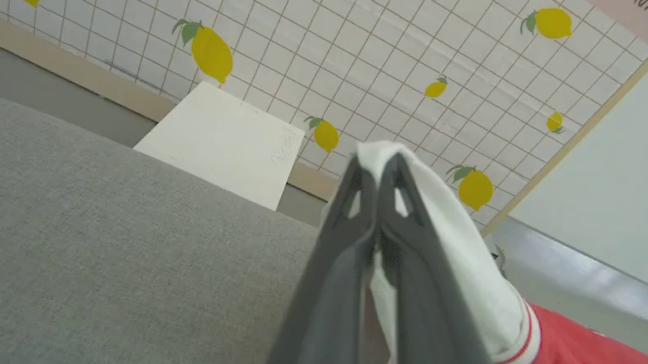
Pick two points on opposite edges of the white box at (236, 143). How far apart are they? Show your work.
Physical span ≈ 21.8 cm
Opposite edges: (169, 113), (292, 168)
Span in the image = √((292 - 169)² + (168 - 113)²) = 135 px
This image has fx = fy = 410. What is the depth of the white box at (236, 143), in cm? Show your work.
Depth = focal length × physical span / span in the image = 410 × 21.8 / 135 = 66.2 cm
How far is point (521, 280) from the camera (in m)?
1.087
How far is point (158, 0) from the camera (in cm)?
68.2
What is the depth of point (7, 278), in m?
0.181
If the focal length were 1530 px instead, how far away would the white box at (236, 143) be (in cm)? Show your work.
Depth = focal length × physical span / span in the image = 1530 × 21.8 / 135 = 247.1 cm
